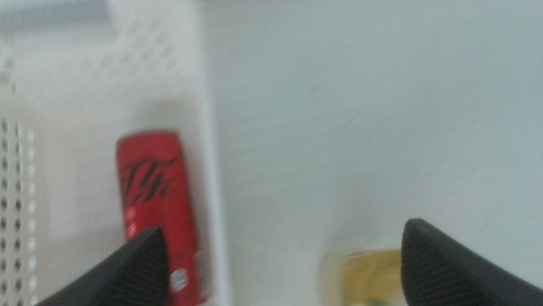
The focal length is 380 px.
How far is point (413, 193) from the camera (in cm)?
35.9
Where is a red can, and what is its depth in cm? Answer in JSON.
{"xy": [157, 212], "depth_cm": 27.2}
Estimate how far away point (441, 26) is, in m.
0.39
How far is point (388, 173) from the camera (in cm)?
36.4
